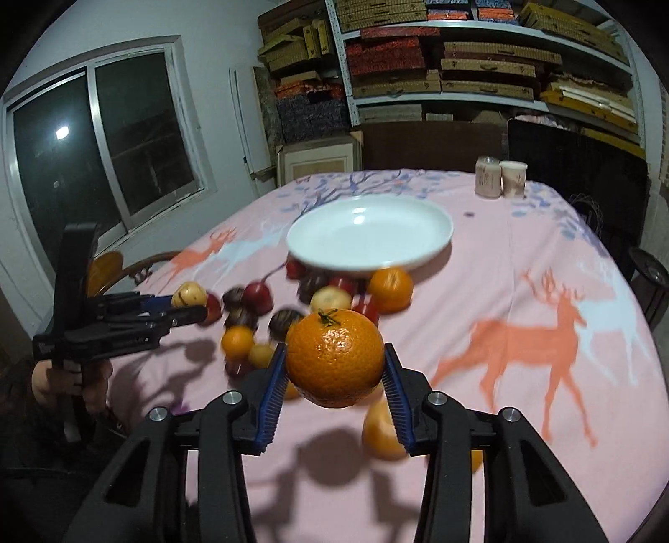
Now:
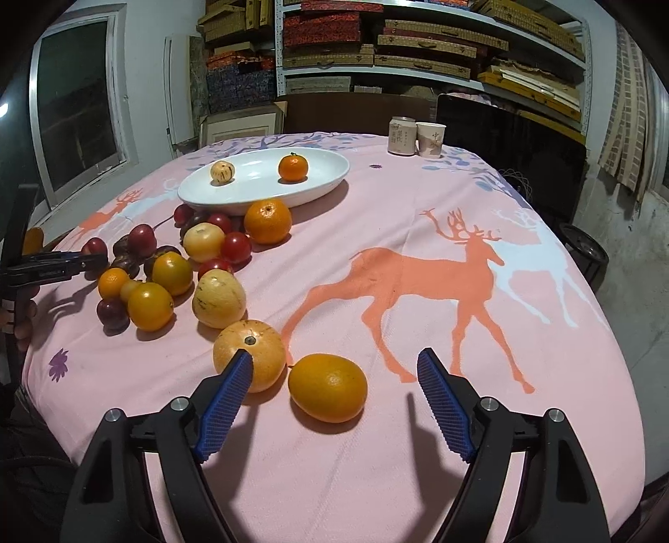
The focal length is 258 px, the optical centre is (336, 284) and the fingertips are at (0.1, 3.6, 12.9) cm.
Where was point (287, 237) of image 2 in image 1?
[408, 304]
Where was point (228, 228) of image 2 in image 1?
[350, 291]
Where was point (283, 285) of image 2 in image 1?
[413, 354]
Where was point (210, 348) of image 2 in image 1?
[361, 422]
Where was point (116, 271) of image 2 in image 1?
[238, 330]
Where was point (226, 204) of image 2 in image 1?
[344, 266]
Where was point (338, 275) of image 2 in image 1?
[460, 345]
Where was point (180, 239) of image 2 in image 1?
[300, 298]
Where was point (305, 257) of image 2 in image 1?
[428, 325]
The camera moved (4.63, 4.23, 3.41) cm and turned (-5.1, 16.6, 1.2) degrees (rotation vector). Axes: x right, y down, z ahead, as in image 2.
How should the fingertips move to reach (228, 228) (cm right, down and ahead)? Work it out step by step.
In image 1: (350, 291)
Lens distortion: too large to triangulate
Depth by eye ≈ 25.4 cm
Right of the camera ≈ -11.5 cm
Down from the camera ≈ -6.0 cm
From the fingertips = (right, down, depth) − fingertips = (-11.5, -6.0, 25.4) − (0.1, 3.6, 12.9) = (-11.6, -9.6, 12.5) cm
If I closed now, would that point be between the fingertips? no
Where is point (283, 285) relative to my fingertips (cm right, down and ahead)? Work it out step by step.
In image 1: (413, 354)
Lens distortion: too large to triangulate
Depth by eye ≈ 20.3 cm
Right of the camera = (x − centre x) × depth ÷ focal length = (283 − 336) × 20.3 ÷ 258 = -4.2 cm
Down from the camera = (y − centre y) × depth ÷ focal length = (285 − 284) × 20.3 ÷ 258 = 0.1 cm
From the fingertips = (right, down, depth) − fingertips = (-4.2, 0.1, 20.3) − (0.1, 3.6, 12.9) = (-4.3, -3.5, 7.4) cm
If I closed now, would that point be between the fingertips? no
